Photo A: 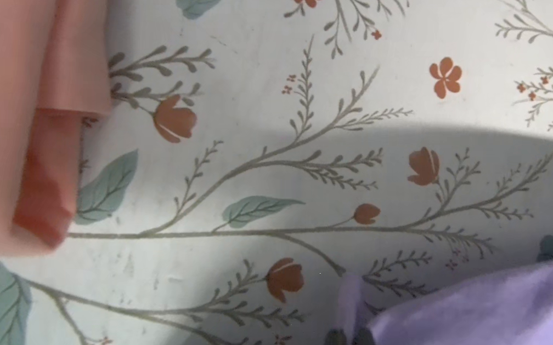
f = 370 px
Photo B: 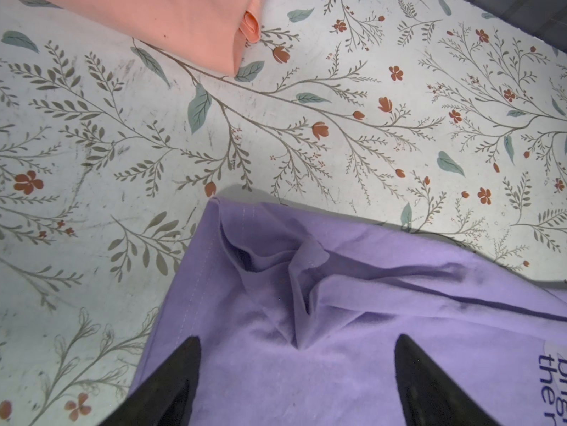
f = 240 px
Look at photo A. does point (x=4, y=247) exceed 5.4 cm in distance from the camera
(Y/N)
Y

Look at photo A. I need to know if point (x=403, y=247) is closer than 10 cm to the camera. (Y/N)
N

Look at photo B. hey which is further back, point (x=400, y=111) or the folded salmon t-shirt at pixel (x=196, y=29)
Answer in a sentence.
Of point (x=400, y=111) and the folded salmon t-shirt at pixel (x=196, y=29), the camera is farther from point (x=400, y=111).

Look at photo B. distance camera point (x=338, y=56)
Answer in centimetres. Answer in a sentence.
Relative to the camera, point (x=338, y=56) sits at a depth of 22.5 cm.

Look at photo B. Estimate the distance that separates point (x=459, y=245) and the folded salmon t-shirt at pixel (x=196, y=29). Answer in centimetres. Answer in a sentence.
Taking depth into account, point (x=459, y=245) and the folded salmon t-shirt at pixel (x=196, y=29) are 26.2 cm apart.

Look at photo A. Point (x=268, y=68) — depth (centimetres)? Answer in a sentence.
The estimated depth of point (x=268, y=68) from the camera is 15.4 cm.

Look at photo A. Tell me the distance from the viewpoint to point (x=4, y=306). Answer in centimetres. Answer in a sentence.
Seen from the camera, point (x=4, y=306) lies at a depth of 15.6 cm.

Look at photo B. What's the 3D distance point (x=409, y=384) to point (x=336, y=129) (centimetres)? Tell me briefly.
Going straight from point (x=409, y=384) to point (x=336, y=129) covers 17.7 cm.

